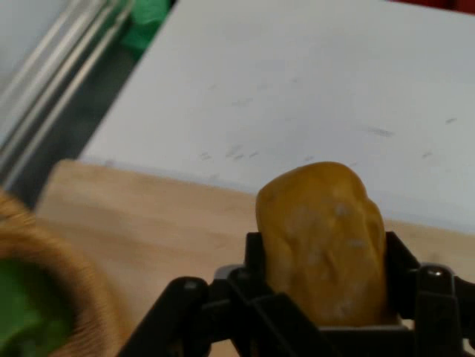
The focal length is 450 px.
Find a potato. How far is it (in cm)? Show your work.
Location: (323, 242)
Edges: (265, 255), (385, 239)
Size in the image = sqrt((385 - 265)**2 + (255 - 239)**2) = 121 px
Actual size ~ 4.4 cm
Depth = focal length * actual size / size in the image = 450 * 4.4 / 121 = 16.4 cm
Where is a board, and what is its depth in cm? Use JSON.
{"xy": [148, 216], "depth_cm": 44.5}
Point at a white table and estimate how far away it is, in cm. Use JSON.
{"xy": [297, 89], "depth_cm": 49.8}
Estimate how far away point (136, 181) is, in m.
0.467
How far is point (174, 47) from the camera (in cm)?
57.3
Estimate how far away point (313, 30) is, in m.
0.536
